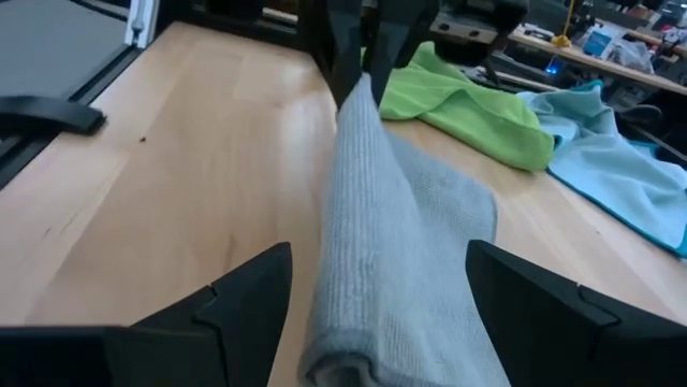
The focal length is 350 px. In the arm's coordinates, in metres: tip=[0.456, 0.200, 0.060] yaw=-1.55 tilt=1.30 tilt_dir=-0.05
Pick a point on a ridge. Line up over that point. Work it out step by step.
Ridge: pixel (360, 215)
Spot straight below the gripper: (379, 254)
Gap right in the picture ≈ -0.007 m
Gap up in the picture ≈ 0.010 m
Picture right, in the arm's axes = (cos(yaw), sin(yaw)) = (cos(-1.55), sin(-1.55)) = (0.021, -1.000)
Picture up, in the arm's axes = (-sin(yaw), cos(yaw)) = (1.000, 0.021)
Move = gap right · picture right + gap up · picture up = -0.007 · (0.021, -1.000) + 0.010 · (1.000, 0.021) = (0.010, 0.007) m
New position = tip + move = (0.456, 0.200) + (0.010, 0.007) = (0.466, 0.207) m
Length of the move = √(0.010² + 0.007²) = 0.012 m
Lined up before the move (within 0.02 m)? 0.012 < 0.02, so yes
